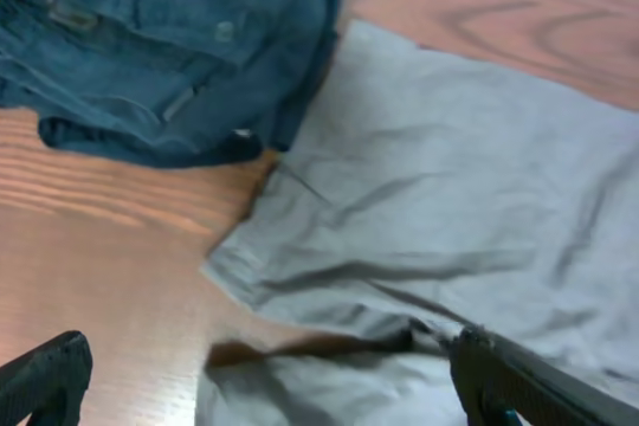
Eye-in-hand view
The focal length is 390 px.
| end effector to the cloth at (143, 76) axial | 0.229 m |
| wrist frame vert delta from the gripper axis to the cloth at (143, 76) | Up 0.039 m |
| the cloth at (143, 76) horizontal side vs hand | Left |
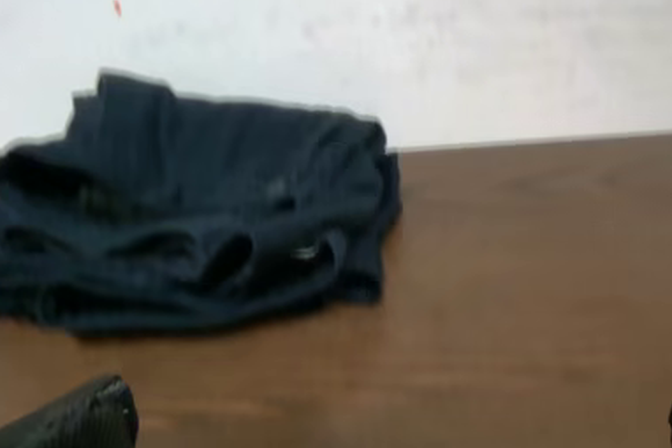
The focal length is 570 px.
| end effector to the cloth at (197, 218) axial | 0.252 m |
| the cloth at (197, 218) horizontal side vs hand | Left |
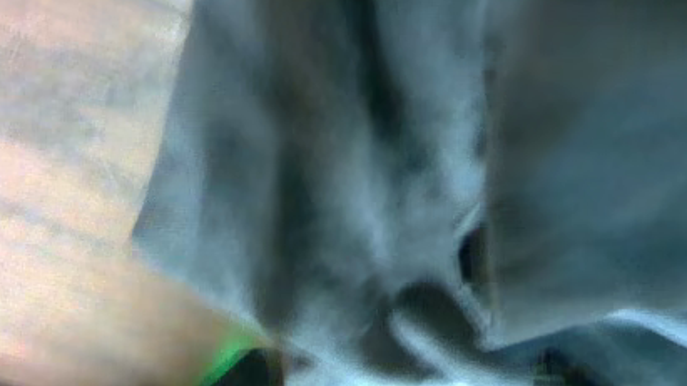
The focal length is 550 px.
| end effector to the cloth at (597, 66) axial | 0.023 m |
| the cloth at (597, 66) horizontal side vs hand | Right |
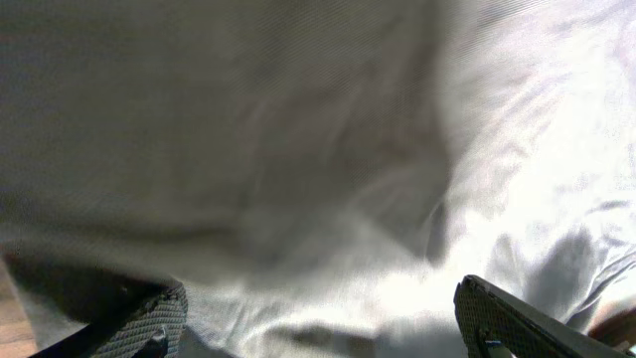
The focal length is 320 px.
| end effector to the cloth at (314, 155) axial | 0.019 m |
